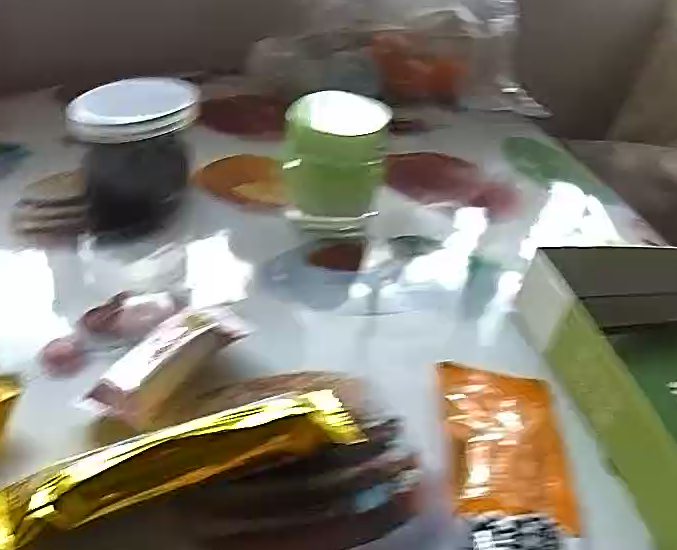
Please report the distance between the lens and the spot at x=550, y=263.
27.1 cm
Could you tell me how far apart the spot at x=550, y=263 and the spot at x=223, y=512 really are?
17.8 cm
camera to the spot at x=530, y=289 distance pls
28.4 cm
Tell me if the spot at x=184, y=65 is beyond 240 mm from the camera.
Yes
